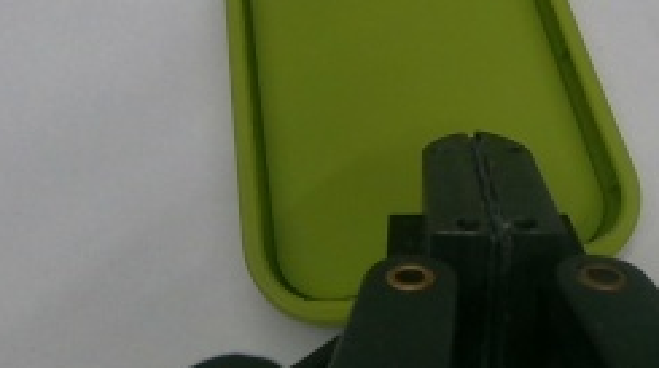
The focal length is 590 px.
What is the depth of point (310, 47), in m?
0.137
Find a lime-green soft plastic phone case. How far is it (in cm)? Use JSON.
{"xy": [404, 38], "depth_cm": 13.8}
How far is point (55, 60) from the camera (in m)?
0.139
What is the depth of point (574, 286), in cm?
6.4
